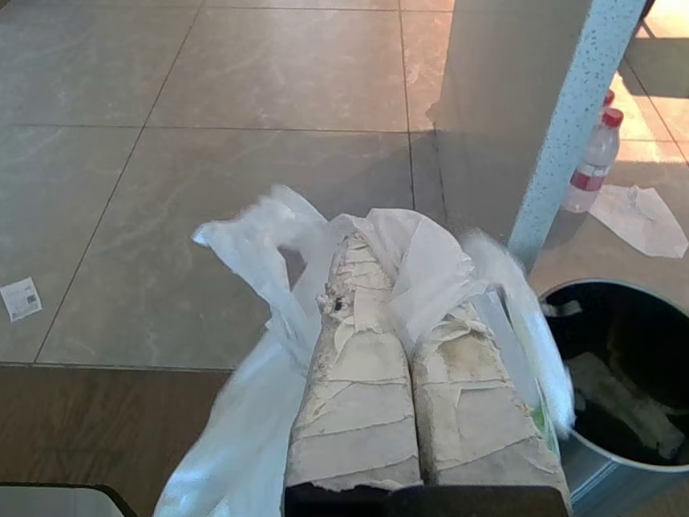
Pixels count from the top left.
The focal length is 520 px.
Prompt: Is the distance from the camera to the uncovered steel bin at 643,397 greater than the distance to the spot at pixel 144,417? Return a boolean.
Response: false

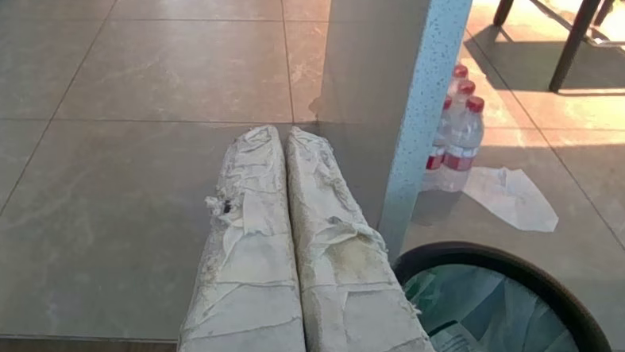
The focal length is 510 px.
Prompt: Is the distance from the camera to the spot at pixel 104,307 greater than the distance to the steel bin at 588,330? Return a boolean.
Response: true

